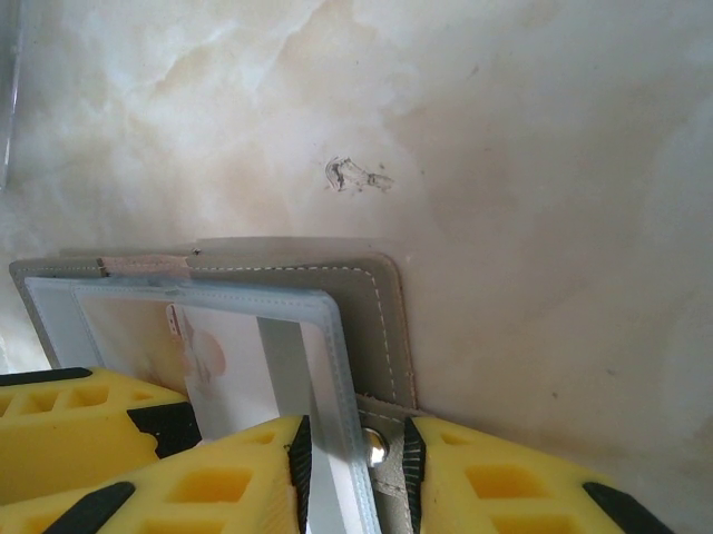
how far from the snap button located at x=377, y=447 are the gripper tips right now -> 0.5 centimetres, roughly.
